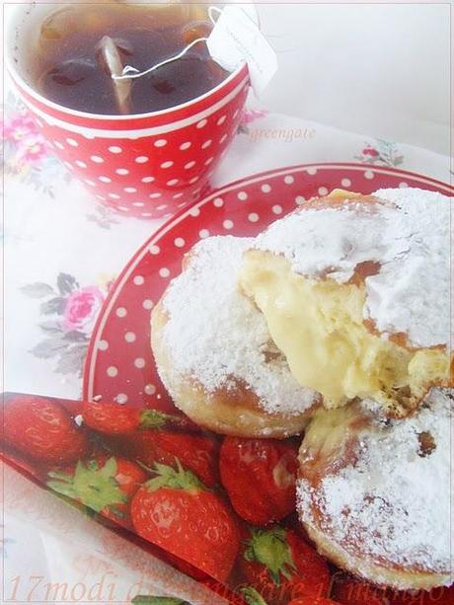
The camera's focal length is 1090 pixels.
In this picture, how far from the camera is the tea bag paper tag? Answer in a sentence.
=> The range from the camera to the tea bag paper tag is 42 cm.
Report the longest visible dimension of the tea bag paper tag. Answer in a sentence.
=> The longest measurement of the tea bag paper tag is around 3 cm.
